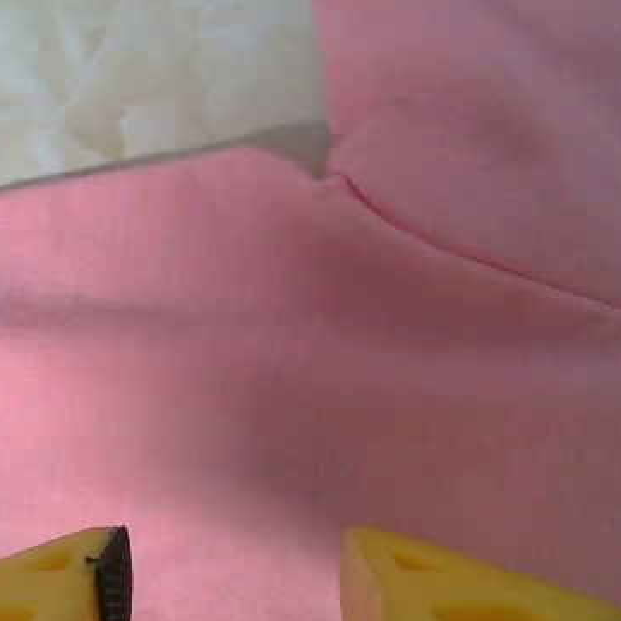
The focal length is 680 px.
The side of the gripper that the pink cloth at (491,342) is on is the right.
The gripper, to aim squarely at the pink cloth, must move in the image up.
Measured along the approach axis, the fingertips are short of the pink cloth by 2.0cm.
